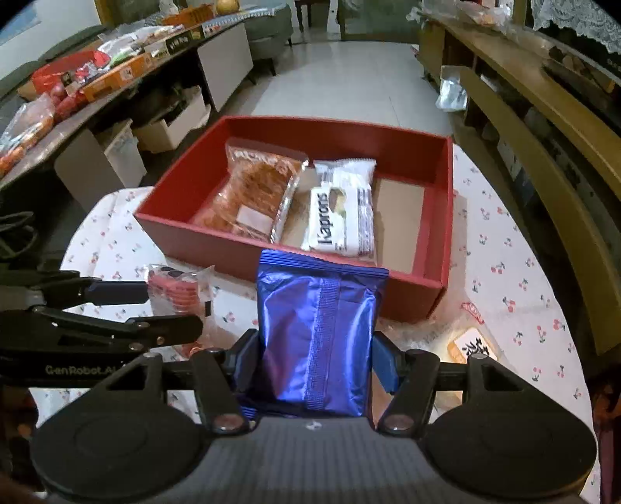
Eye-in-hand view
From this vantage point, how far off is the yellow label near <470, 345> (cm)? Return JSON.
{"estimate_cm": 18}
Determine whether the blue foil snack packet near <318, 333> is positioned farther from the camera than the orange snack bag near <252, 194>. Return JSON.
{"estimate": false}
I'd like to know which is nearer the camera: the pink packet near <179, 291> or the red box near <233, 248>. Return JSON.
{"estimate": "pink packet"}
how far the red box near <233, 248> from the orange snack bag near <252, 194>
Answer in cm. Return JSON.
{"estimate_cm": 7}
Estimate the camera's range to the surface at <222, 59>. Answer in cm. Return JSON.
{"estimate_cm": 87}
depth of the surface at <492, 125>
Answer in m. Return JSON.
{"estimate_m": 0.60}
